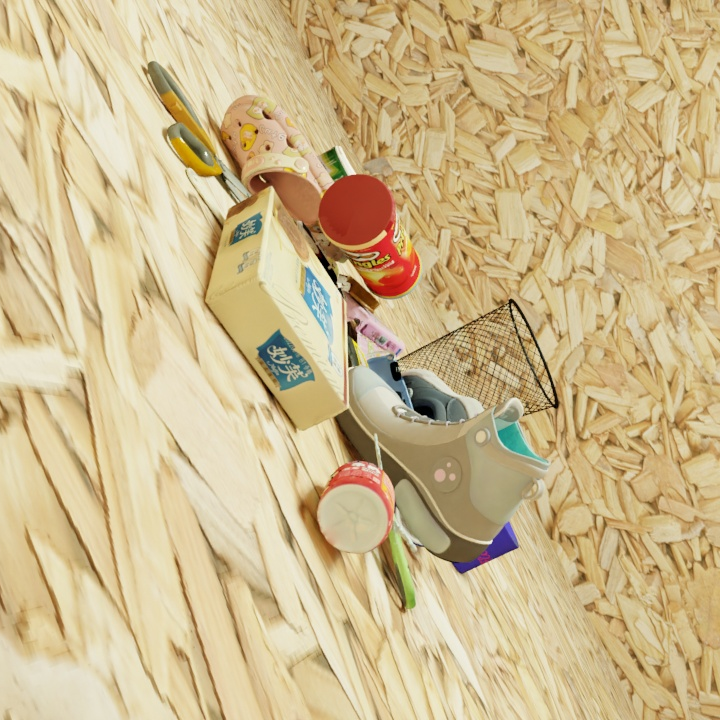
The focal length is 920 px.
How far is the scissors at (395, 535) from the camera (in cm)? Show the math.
Edge pixels: (374, 433), (413, 608)
True span across the view ≈ 16.6 cm
Span in pixels = √((413 − 374)² + (608 − 433)²) = 179 px
Distance from the camera = focal length × true span / span in pixels = 920 × 16.6 / 179 = 85.3 cm
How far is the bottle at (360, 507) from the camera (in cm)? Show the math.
Edge pixels: (356, 461), (356, 553)
True span across the view ≈ 7.8 cm
Span in pixels = 553 − 461 = 92 px
Distance from the camera = focal length × true span / span in pixels = 920 × 7.8 / 92 = 78.0 cm
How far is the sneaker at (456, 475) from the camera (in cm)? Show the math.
Edge pixels: (362, 458), (544, 459)
True span across the view ≈ 18.3 cm
Span in pixels = √((544 − 362)² + (459 − 458)²) = 182 px
Distance from the camera = focal length × true span / span in pixels = 920 × 18.3 / 182 = 92.5 cm
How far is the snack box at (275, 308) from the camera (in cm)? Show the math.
Edge pixels: (221, 230), (346, 408)
True span across the view ≈ 20.2 cm
Span in pixels = √((346 − 221)² + (408 − 230)²) = 218 px
Distance from the camera = focal length × true span / span in pixels = 920 × 20.2 / 218 = 85.2 cm
